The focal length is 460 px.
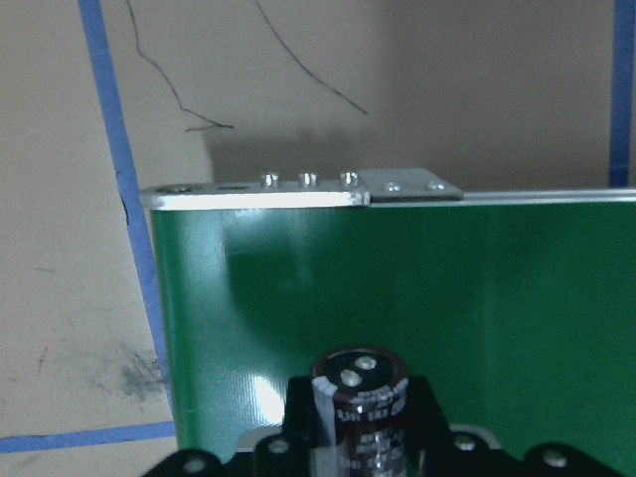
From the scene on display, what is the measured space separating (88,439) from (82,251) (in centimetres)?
11.7

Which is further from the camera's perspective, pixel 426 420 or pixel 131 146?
pixel 131 146

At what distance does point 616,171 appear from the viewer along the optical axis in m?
0.23

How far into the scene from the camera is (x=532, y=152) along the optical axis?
0.23 m

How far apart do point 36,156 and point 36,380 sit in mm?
128

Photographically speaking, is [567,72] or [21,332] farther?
[21,332]

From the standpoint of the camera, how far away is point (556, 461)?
102 millimetres

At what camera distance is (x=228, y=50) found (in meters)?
0.22

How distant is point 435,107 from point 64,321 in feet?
0.75

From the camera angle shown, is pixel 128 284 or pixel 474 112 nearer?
pixel 474 112

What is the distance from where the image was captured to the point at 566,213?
16.6cm

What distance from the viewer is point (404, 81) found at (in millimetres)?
223

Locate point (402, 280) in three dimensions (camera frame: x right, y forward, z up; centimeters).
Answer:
(3.0, 17.2, -1.6)

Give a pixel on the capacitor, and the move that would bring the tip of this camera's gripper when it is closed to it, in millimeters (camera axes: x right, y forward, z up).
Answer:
(360, 407), offset (-1, -29, 10)

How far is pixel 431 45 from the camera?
219 millimetres

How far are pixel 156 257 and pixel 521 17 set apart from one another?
19.6 centimetres

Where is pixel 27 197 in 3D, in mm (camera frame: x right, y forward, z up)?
(-152, 237, 21)

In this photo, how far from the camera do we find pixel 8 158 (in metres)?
0.23
